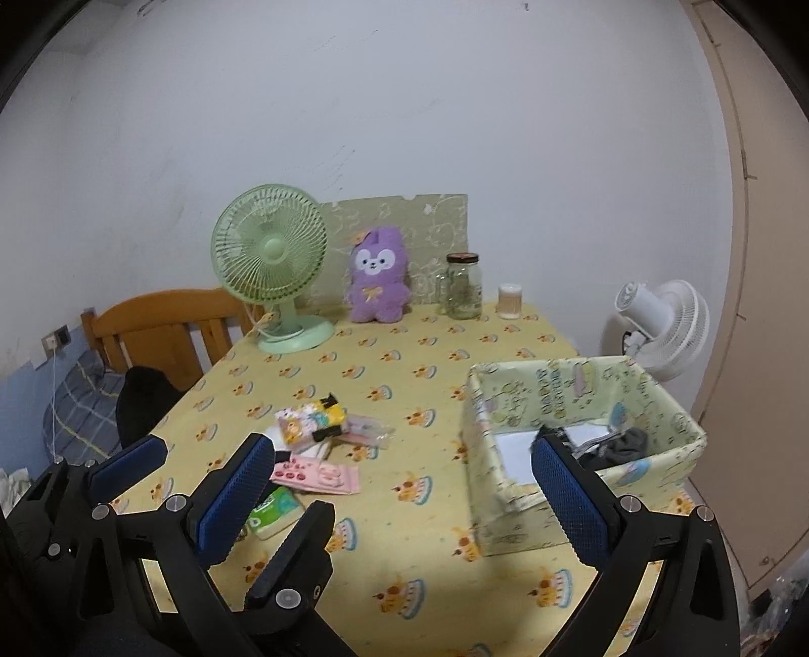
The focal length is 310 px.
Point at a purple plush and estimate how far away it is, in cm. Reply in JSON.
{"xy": [378, 276], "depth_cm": 66.3}
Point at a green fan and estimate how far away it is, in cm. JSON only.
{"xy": [273, 263], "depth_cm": 47.7}
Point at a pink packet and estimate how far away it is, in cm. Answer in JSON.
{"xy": [316, 478], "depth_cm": 27.5}
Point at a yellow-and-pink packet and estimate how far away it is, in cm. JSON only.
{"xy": [309, 422], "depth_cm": 31.1}
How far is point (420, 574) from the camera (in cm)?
19.8
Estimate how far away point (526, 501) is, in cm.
15.6
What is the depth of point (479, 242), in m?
0.72
